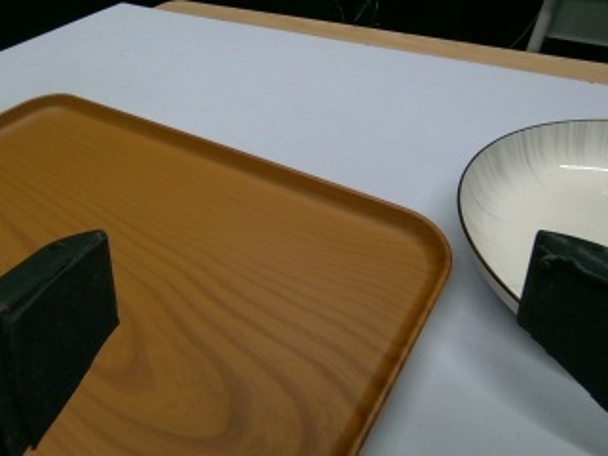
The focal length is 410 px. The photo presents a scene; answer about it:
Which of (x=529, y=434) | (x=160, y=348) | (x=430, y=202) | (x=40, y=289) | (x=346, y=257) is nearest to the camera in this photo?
(x=40, y=289)

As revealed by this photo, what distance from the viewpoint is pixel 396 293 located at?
20.4cm

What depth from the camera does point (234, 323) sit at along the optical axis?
0.20m

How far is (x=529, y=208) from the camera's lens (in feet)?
0.78

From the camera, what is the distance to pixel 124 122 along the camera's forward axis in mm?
328

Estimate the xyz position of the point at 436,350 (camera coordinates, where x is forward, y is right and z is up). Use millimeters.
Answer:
(185, 58, -54)

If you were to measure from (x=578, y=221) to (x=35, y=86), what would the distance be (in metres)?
0.48

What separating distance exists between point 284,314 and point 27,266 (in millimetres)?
140

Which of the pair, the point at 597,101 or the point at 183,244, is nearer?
the point at 183,244

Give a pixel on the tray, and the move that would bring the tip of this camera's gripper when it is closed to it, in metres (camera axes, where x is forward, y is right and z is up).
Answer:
(209, 266), offset (0.109, -0.053, -0.013)

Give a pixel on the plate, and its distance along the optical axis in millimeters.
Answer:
(599, 190), 245 millimeters

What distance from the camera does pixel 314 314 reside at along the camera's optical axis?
0.647 feet

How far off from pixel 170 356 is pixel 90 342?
11.7 cm

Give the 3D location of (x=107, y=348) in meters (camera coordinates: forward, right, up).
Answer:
(0.188, -0.093, -0.057)

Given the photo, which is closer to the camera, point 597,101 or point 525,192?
point 525,192

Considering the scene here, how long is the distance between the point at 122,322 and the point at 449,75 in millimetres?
334

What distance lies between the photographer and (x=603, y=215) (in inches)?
9.22

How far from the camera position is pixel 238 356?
183 millimetres

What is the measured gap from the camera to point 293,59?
416 millimetres
